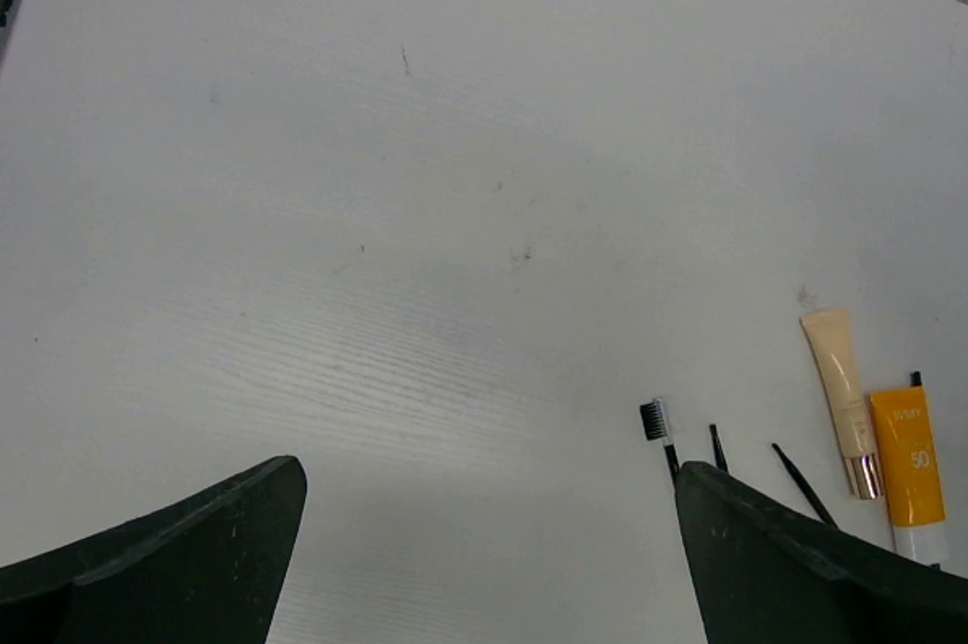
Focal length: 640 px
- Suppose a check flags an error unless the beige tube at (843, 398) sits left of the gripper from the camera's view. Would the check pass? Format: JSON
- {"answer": "no"}
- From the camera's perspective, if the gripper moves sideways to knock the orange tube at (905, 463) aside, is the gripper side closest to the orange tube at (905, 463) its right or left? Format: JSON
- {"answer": "right"}
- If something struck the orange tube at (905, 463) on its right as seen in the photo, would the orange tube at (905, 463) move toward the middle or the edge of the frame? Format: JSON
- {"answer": "the middle"}
